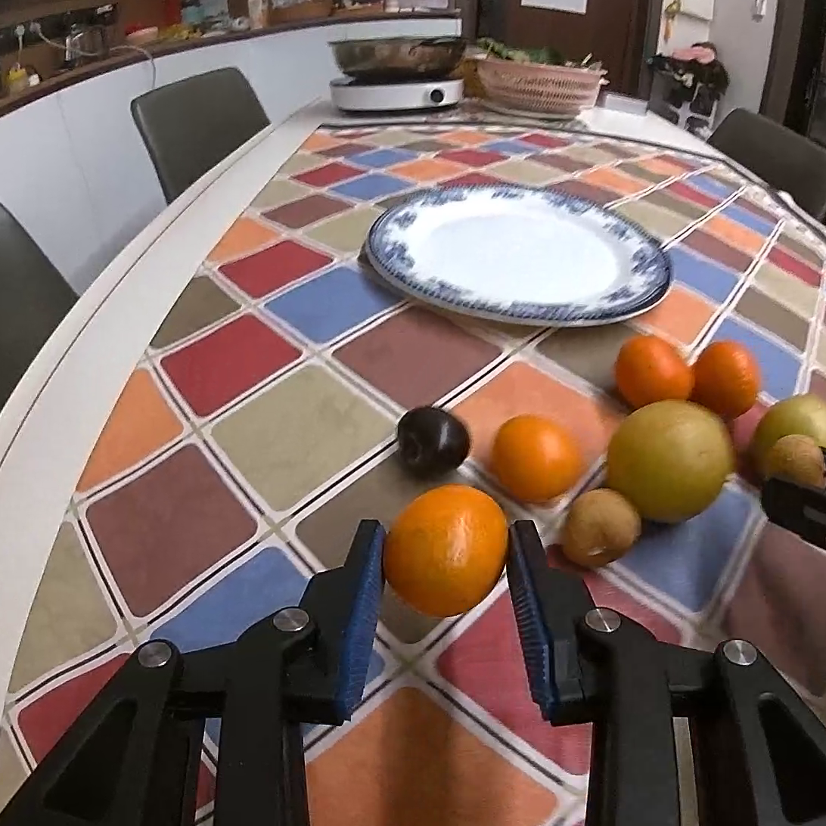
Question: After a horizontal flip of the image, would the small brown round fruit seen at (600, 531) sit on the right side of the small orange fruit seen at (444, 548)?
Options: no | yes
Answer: no

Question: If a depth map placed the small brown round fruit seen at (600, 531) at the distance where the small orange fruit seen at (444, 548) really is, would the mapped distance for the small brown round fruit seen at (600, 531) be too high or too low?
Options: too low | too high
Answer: too low

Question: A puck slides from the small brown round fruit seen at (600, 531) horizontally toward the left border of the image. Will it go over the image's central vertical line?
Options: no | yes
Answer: yes

